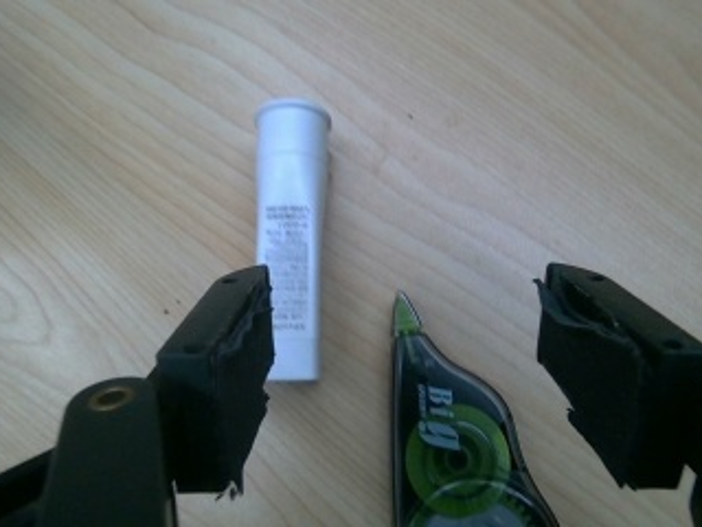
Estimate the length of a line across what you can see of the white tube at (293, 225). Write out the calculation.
Real span: about 8.7 cm
Endpoints: (293, 99), (293, 380)
Apparent span = 380 - 99 = 281 px
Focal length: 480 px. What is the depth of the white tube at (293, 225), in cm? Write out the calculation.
Distance from the camera = focal length * real span / apparent span = 480 * 8.7 / 281 = 14.9 cm
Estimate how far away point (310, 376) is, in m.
0.14
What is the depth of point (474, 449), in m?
0.13
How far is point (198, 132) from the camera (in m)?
0.18
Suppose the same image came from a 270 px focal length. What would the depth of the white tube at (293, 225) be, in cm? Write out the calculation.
Distance from the camera = focal length * real span / apparent span = 270 * 8.7 / 281 = 8.4 cm
